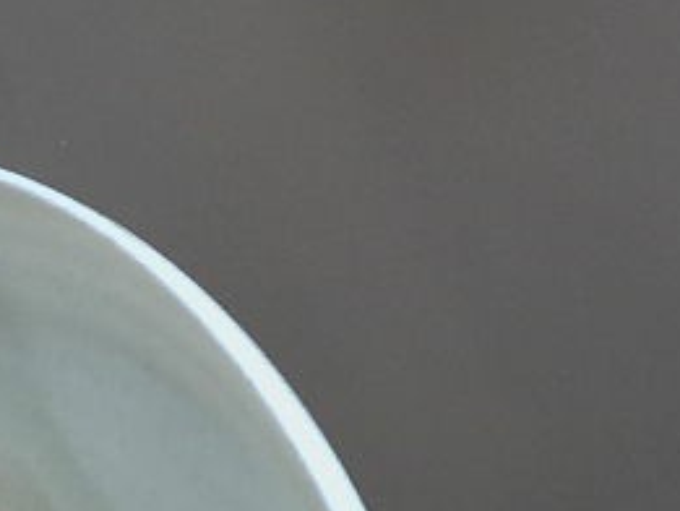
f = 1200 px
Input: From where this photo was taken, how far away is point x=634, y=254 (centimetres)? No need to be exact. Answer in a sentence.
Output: The depth of point x=634, y=254 is 36 centimetres.
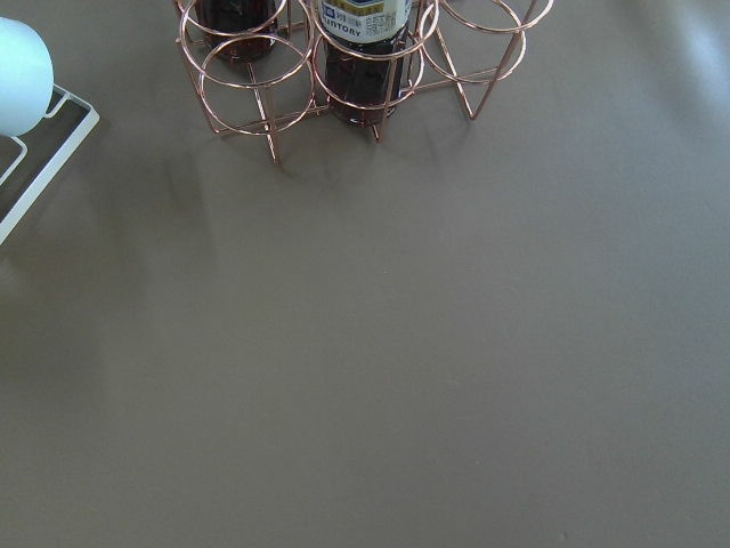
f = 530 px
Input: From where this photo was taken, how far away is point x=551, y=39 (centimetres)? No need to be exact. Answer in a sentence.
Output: The depth of point x=551, y=39 is 50 centimetres.
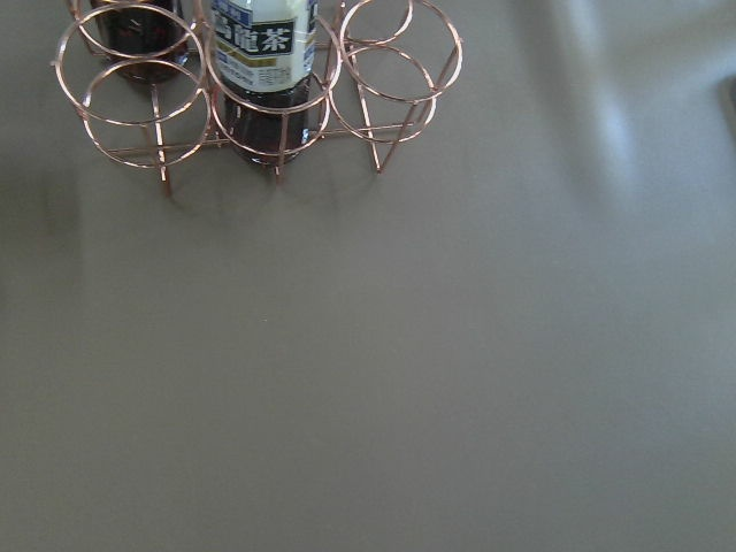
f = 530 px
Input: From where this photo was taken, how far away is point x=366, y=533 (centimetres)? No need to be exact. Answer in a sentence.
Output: The depth of point x=366, y=533 is 39 centimetres.
